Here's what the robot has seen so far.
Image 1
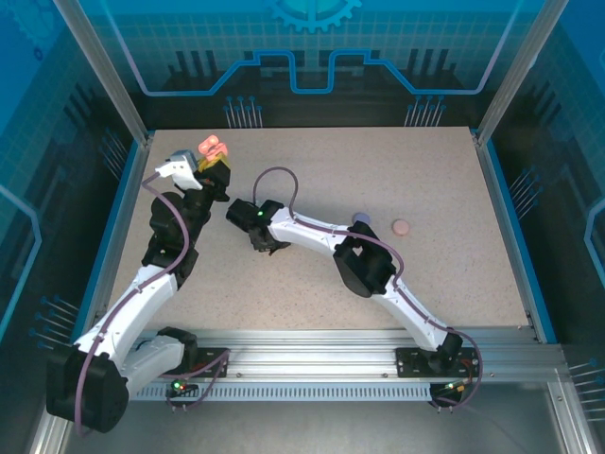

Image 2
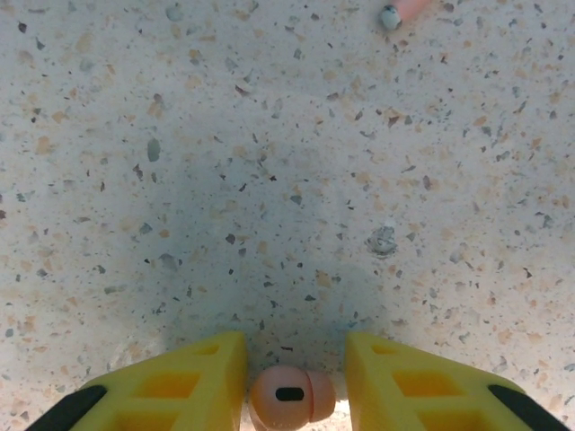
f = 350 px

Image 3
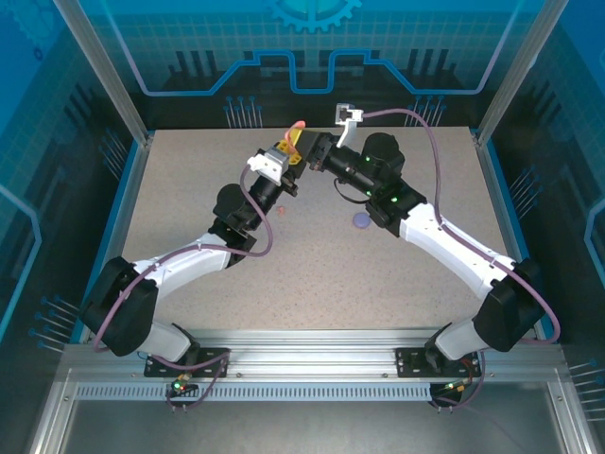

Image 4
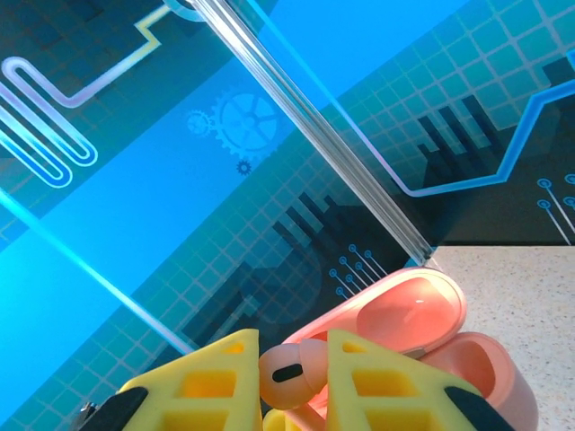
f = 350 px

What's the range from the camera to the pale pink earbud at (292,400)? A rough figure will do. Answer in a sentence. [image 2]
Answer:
From where the picture was taken, the pale pink earbud at (292,400) is about 9cm away.
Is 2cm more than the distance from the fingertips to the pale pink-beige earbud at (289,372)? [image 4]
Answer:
Yes.
